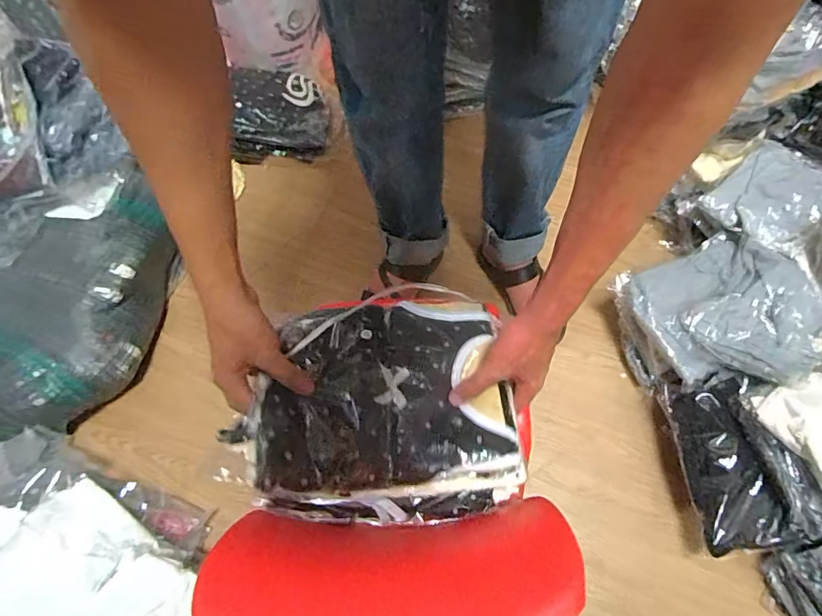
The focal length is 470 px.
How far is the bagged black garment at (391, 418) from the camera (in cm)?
49.7
